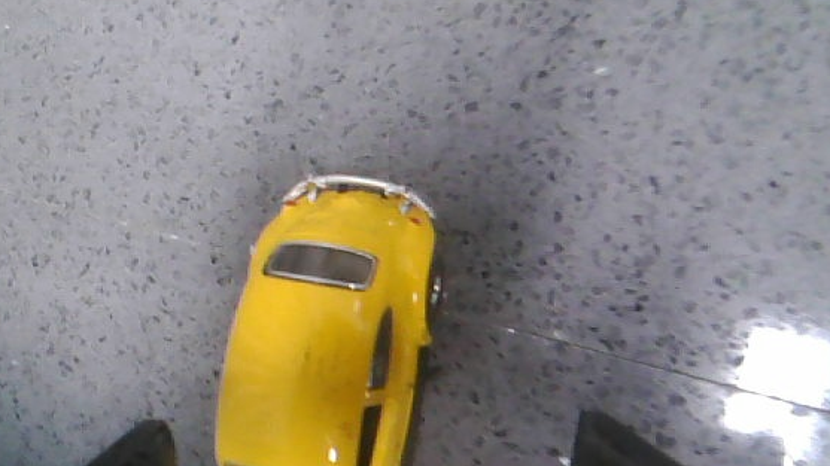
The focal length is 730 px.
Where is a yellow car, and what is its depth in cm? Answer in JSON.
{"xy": [330, 332], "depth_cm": 16.3}
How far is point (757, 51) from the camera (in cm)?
17.3
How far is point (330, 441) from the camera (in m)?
0.162
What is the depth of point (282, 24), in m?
0.209
